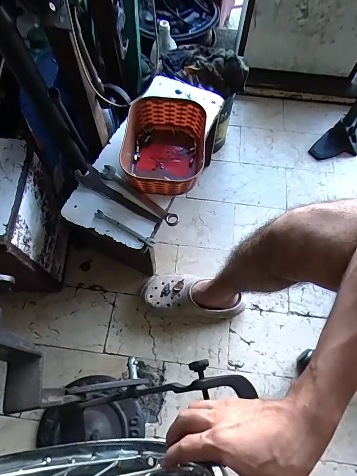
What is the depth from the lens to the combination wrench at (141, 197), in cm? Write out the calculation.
Opposite edges: (103, 169), (178, 222)
Real size across the line of sight ≈ 19.0 cm
Size in the image = √((178 - 103)² + (222 - 169)²) = 92 px
Focal length ≈ 300 px
Depth = focal length · real size / size in the image = 300 · 19.0 / 92 = 62.0 cm
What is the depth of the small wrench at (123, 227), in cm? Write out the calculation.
Opposite edges: (95, 212), (154, 244)
Real size across the line of sight ≈ 13.2 cm
Size in the image = √((154 - 95)² + (244 - 212)²) = 67 px
Depth = focal length · real size / size in the image = 300 · 13.2 / 67 = 59.1 cm
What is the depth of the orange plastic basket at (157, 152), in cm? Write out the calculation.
Opposite edges: (162, 97), (162, 195)
Real size across the line of sight ≈ 20.7 cm
Size in the image = 195 - 97 = 98 px
Depth = focal length · real size / size in the image = 300 · 20.7 / 98 = 63.4 cm
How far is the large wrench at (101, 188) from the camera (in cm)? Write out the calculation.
Opposite edges: (86, 170), (157, 223)
Real size across the line of sight ≈ 18.0 cm
Size in the image = √((157 - 86)² + (223 - 170)²) = 89 px
Depth = focal length · real size / size in the image = 300 · 18.0 / 89 = 60.7 cm
